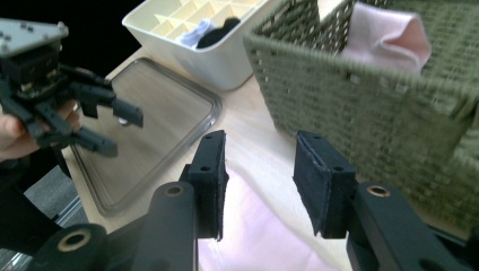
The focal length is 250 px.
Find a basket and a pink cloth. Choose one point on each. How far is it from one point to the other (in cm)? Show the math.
Basket: pixel (397, 117), depth ≈ 13.6 cm
Pink cloth: pixel (388, 43), depth ≈ 21.4 cm
Difference across the image ≈ 8.3 cm
Depth difference = 21.4 - 13.6 = 7.8 cm
Distance = sqrt(difference across the image^2 + depth difference^2) = sqrt(8.3^2 + 7.8^2) = 11.4 cm
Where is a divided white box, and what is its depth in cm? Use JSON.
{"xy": [162, 19], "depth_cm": 48.6}
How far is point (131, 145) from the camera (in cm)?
35.0
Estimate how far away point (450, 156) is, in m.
0.129
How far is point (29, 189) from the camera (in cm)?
147.9
